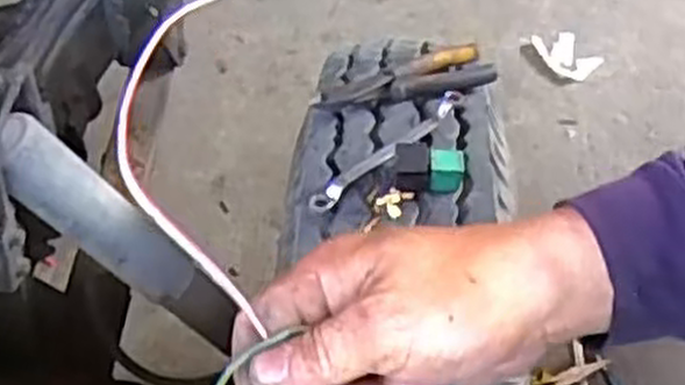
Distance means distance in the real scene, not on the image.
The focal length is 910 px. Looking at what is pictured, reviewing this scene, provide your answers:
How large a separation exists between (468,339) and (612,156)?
127.2 centimetres

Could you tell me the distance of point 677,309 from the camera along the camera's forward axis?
365 mm

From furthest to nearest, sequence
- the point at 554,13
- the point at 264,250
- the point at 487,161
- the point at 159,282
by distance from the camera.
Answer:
the point at 554,13 > the point at 264,250 > the point at 159,282 > the point at 487,161

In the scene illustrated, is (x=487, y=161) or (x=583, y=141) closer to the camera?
(x=487, y=161)

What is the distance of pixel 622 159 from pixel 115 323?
0.956m

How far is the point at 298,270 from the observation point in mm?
371

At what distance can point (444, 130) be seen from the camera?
2.447 ft

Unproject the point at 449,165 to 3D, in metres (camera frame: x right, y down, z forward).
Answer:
(0.082, -0.021, 0.690)

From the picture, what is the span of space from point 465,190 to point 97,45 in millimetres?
565

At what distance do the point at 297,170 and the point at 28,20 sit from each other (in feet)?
1.264

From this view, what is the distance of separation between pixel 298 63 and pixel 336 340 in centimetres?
135.9

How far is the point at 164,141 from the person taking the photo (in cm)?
154.0

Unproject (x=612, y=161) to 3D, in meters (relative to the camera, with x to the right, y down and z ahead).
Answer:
(0.460, -0.054, 1.529)

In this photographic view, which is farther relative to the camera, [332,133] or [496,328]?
[332,133]

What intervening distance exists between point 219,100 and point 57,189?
2.787 feet

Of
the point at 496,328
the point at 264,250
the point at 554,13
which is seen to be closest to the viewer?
the point at 496,328

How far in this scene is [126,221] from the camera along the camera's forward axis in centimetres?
83.7

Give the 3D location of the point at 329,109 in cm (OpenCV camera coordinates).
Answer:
(-1.0, -6.9, 75.3)

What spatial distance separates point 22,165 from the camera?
756mm

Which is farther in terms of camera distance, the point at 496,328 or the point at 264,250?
the point at 264,250

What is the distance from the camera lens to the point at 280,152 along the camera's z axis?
1.548m

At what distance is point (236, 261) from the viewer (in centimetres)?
149.1

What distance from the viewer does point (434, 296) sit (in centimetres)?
33.9
